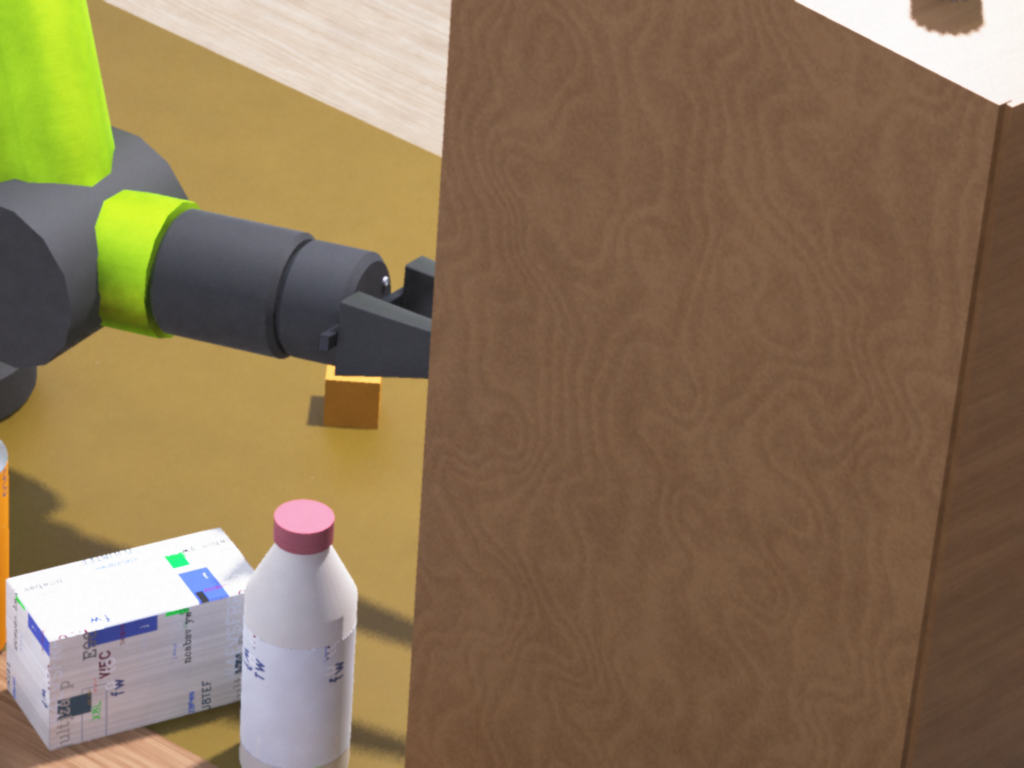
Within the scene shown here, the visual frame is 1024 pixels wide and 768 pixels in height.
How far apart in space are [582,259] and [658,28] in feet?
0.426

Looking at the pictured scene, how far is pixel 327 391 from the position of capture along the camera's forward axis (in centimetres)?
221.9

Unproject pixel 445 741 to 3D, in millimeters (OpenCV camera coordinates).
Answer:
(-32, 174, 1843)

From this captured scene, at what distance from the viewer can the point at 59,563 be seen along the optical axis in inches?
82.54

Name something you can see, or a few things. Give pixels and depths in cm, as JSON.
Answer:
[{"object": "block", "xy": [352, 400], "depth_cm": 222.2}]

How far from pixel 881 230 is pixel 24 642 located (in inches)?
24.96

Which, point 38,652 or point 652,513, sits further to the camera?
point 38,652

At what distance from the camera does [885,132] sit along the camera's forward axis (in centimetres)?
147.7

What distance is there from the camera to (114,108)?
8.356ft

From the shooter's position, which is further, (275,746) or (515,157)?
(275,746)

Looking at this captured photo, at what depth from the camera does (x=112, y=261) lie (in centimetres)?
199.9

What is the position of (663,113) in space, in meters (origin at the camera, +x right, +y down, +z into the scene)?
(0.063, -0.113, 1.572)

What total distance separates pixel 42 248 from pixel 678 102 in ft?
1.729

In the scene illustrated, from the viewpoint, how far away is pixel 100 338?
2.298 metres

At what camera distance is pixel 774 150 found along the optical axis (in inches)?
60.16

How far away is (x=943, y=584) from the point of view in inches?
60.88

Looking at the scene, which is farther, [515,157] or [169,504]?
[169,504]

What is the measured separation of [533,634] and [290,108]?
87.3cm
